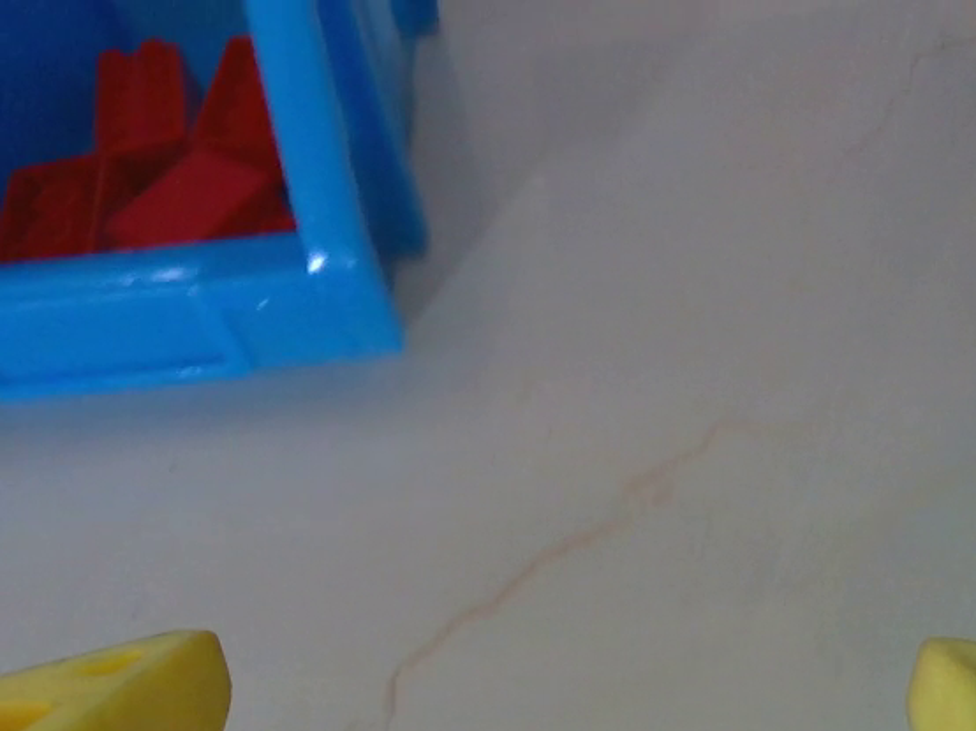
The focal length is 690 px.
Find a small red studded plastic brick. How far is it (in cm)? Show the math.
Location: (214, 194)
Endpoints: (129, 203), (273, 187)
Span in the image = √((273 - 129)² + (203 - 187)²) = 145 px
Physical span ≈ 4.2 cm
Distance = focal length × physical span / span in the image = 690 × 4.2 / 145 = 20.0 cm
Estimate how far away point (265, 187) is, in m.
0.20
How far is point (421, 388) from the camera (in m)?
0.20
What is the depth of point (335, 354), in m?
0.18
